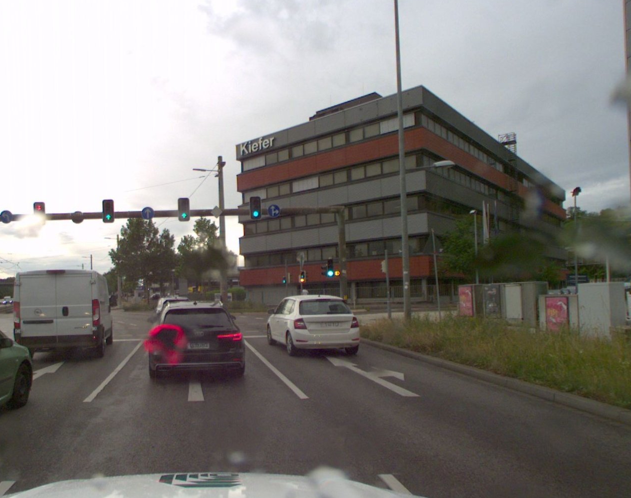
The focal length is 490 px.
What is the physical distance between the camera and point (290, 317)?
1187 centimetres

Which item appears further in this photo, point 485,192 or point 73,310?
point 485,192

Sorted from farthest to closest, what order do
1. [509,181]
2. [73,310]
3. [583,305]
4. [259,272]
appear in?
[509,181] → [259,272] → [583,305] → [73,310]

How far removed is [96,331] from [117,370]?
184cm

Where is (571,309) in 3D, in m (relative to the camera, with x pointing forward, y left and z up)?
(12.39, -5.34, -1.38)

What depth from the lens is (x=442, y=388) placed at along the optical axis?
803 cm

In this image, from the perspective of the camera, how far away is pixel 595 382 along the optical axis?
7.52 meters

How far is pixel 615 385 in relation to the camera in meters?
7.26

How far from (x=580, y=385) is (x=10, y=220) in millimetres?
21120

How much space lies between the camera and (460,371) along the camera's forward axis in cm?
962

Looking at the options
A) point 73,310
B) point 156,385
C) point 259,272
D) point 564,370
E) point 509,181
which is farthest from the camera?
point 509,181

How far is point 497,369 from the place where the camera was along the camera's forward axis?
9.13 m

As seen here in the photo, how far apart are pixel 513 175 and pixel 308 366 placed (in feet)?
227

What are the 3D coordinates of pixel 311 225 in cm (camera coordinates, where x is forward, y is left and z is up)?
(5599, 103, 252)

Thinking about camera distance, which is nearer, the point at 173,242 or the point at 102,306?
the point at 102,306

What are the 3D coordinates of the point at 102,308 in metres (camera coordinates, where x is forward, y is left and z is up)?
(10.99, 5.21, -1.41)

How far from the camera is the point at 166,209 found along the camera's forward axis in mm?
21462

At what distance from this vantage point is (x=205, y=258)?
43.6m

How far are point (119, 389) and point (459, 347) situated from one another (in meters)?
6.94

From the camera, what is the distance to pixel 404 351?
12105 millimetres

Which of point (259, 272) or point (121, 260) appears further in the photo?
point (259, 272)

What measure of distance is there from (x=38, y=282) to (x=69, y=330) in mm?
1344

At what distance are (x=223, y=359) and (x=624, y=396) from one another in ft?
17.2
